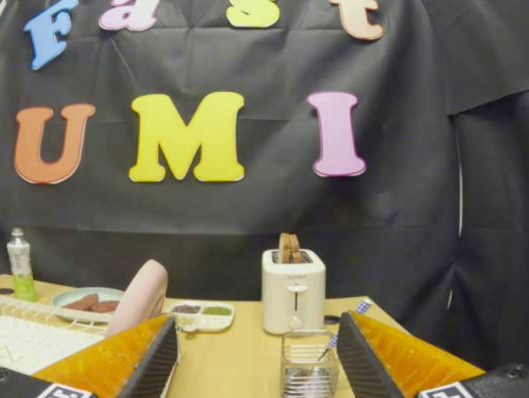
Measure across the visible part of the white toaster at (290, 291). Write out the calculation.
Real size ≈ 12.0 cm
Edge pixels: (261, 291), (324, 291)
Size in pixels = 324 − 261 = 63 px
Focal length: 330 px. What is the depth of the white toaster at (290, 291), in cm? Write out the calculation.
Distance from the camera = focal length × real size ÷ size in pixels = 330 × 12.0 ÷ 63 = 62.9 cm
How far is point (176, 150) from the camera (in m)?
0.935
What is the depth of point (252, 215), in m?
0.934
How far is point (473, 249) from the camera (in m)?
0.845
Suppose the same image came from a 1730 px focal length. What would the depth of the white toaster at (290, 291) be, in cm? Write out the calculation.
Distance from the camera = focal length × real size ÷ size in pixels = 1730 × 12.0 ÷ 63 = 329.5 cm
